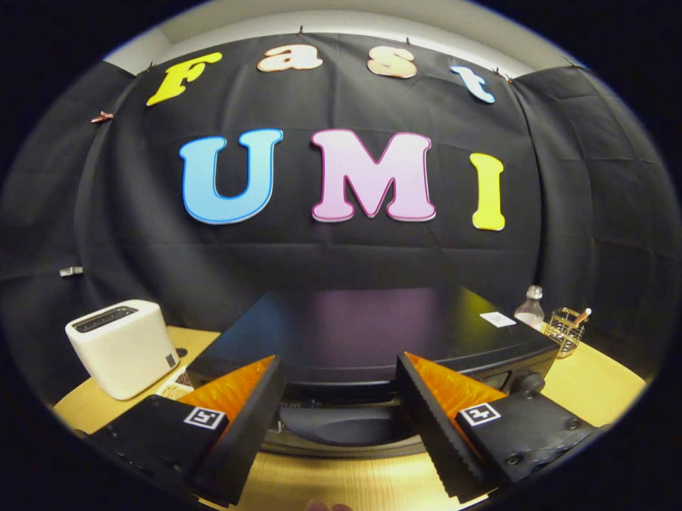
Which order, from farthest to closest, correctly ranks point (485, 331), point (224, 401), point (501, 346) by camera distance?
point (485, 331) → point (501, 346) → point (224, 401)

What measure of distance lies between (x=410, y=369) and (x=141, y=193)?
0.85m

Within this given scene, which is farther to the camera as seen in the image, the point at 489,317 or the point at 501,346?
the point at 489,317

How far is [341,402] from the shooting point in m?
0.13

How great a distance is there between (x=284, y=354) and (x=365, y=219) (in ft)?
1.70

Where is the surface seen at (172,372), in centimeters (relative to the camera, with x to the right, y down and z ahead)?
(-34.6, 27.2, 34.1)

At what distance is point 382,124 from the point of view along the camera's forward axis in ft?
2.02

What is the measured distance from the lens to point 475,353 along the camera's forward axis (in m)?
0.15

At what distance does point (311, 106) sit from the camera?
584 mm

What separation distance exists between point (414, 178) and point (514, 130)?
0.64m

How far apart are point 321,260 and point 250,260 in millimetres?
194

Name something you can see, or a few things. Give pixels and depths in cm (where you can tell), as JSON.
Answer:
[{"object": "wire basket", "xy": [566, 331]}, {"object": "wooden table", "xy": [345, 488]}, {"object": "small clear bottle", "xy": [531, 306]}, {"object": "dark knob", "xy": [529, 382]}, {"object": "white slot toaster", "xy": [120, 346]}, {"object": "black toaster oven", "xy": [368, 335], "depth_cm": 20.4}]

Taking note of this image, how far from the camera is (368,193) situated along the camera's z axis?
629mm

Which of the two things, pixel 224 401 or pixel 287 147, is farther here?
pixel 287 147

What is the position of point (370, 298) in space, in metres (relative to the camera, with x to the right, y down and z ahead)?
(0.040, 0.064, 0.309)

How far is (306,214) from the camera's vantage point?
616mm

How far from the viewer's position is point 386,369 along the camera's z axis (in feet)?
0.48

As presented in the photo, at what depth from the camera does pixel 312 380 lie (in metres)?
0.14
